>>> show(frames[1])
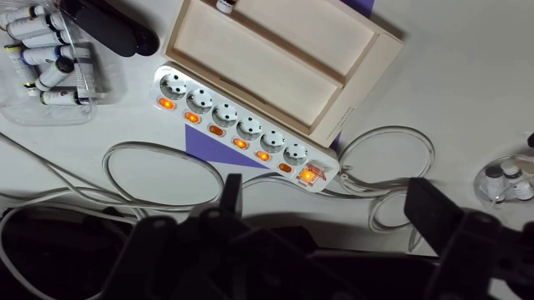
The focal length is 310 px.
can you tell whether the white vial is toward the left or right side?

Left

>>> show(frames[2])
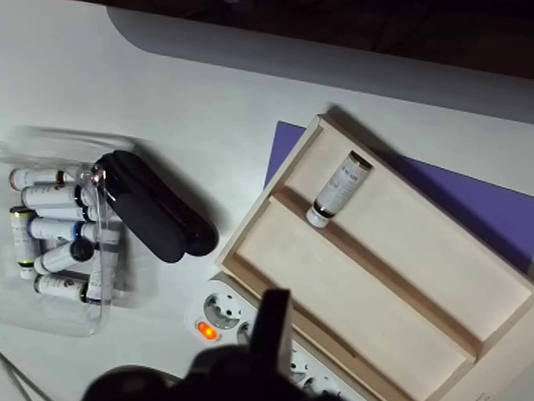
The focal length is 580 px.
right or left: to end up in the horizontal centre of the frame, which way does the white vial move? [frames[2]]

Left

